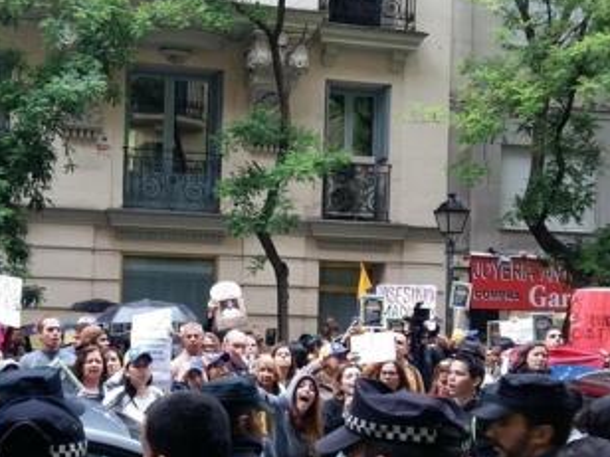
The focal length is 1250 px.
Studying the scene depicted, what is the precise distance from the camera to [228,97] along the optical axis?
22498 millimetres

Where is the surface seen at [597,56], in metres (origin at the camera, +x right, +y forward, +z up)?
(4.28, 18.96, 2.53)

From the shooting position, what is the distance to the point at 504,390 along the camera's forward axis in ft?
16.6

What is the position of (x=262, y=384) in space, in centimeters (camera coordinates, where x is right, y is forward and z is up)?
(-33, 966, -121)

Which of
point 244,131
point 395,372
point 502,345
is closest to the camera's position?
point 395,372

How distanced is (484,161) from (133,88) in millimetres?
6918

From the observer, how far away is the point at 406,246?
23411 mm

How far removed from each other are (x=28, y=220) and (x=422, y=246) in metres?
7.45

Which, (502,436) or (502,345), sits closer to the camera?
(502,436)

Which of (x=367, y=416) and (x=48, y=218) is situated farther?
(x=48, y=218)

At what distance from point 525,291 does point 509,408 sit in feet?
60.6

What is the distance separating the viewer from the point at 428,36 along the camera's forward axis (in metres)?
23.9

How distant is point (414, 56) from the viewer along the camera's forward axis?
936 inches

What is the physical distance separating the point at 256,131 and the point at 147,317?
9951mm

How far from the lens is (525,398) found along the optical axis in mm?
5023

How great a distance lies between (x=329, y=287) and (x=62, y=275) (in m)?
5.03

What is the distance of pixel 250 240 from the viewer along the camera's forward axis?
72.9ft

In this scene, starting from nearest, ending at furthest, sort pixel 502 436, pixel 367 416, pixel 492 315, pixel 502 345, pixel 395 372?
pixel 367 416
pixel 502 436
pixel 395 372
pixel 502 345
pixel 492 315

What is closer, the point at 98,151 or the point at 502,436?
the point at 502,436

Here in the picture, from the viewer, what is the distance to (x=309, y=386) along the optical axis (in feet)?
28.7

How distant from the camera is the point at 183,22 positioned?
19775 millimetres

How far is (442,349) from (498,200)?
31.2 feet

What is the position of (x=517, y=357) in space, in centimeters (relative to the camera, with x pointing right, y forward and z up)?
(215, 1285, -131)
